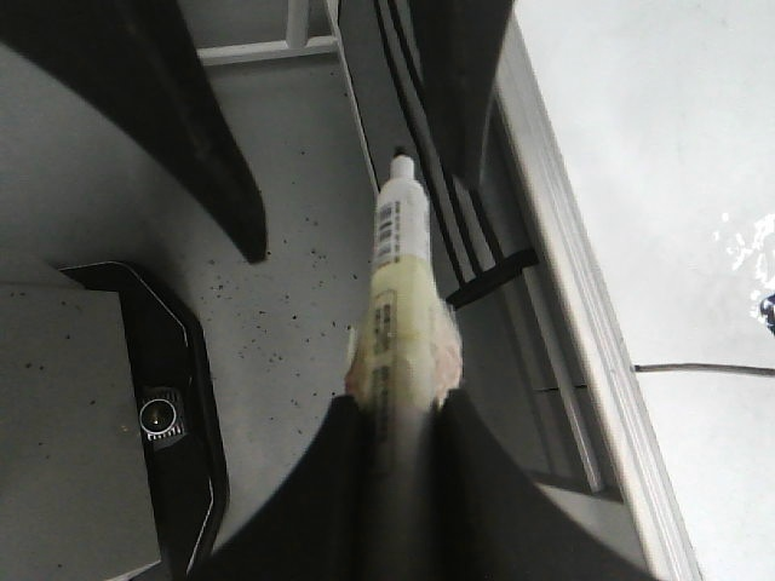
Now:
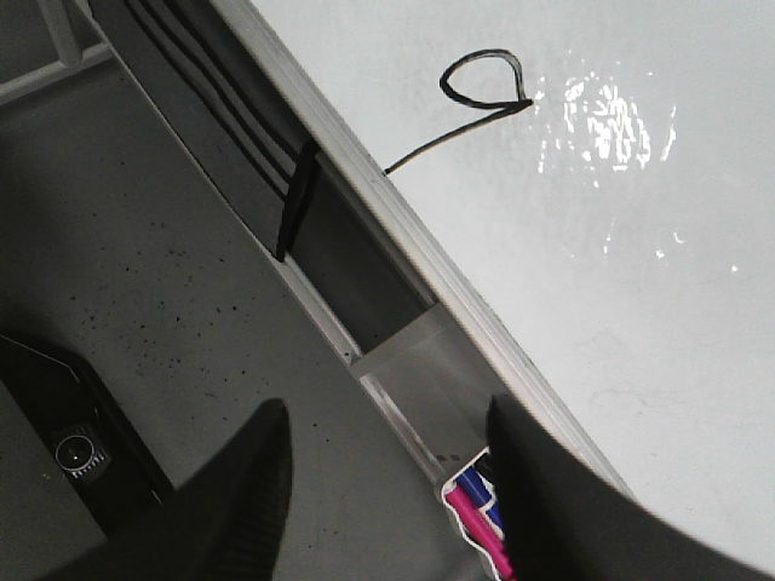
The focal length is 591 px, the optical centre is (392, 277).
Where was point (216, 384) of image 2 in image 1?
[304, 395]
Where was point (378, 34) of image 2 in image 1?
[698, 209]
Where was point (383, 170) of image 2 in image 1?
[632, 362]
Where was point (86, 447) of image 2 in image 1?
[169, 415]
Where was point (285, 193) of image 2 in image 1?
[466, 280]
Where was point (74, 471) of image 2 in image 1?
[150, 434]
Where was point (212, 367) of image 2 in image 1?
[307, 377]
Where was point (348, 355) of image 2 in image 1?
hidden
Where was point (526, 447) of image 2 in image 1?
on the gripper
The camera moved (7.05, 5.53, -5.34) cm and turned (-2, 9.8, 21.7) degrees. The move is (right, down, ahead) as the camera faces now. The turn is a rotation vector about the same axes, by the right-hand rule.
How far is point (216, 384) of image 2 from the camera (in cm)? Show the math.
In image 1: (304, 395)
Lens distortion: small
Corrected for the turn = (304, 395) rotated by (2, -9.8, -21.7) degrees = (249, 422)
Disparity in y = 422 - 384 = 38 px
Pixels from centre = 422 - 277 = 145 px
Depth = (focal length * move down - pixels from centre * move ahead) / disparity = (591 * 5.53 - 145 * (-5.34)) / 38 = (3268.23 - (-774.3)) / 38 = 4042.53 / 38 = 106.4 cm
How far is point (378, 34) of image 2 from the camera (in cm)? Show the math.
In image 1: (698, 209)
Lens distortion: small
Corrected for the turn = (698, 209) rotated by (2, -9.8, -21.7) degrees = (536, 109)
Disparity in x = 536 - 378 = 158 px
Pixels from centre = 536 - 392 = 144 px
Depth = (focal length * move right - pixels from centre * move ahead) / disparity = (591 * 7.05 - 144 * (-5.34)) / 158 = (4166.55 - (-768.96)) / 158 = 4935.51 / 158 = 31.2 cm
